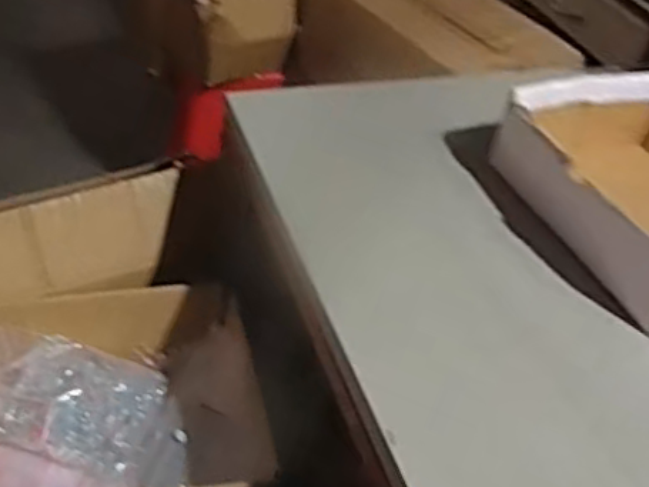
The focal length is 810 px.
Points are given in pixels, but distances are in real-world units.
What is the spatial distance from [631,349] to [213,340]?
0.38 meters

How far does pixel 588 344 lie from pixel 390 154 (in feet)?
0.80

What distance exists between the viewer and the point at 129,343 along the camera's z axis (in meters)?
0.81

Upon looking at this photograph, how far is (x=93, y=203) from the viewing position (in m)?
0.84

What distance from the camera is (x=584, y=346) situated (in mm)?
607

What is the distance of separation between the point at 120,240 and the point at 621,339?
1.592 ft

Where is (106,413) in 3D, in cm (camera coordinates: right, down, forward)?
(-20.6, 15.9, 72.9)

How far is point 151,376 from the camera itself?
2.577 ft

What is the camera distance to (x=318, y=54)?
152.5 centimetres

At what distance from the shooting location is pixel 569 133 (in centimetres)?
79.2

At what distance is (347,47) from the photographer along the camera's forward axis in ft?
4.96

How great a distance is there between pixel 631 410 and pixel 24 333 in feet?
1.73

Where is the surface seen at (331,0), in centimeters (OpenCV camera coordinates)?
(-0.7, -40.9, 148.7)

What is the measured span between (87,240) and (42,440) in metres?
0.23

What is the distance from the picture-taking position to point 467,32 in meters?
1.30

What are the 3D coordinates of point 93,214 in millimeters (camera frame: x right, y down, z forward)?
(-249, -32, 841)

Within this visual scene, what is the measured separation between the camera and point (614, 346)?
0.61 metres

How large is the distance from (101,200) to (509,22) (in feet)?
2.29
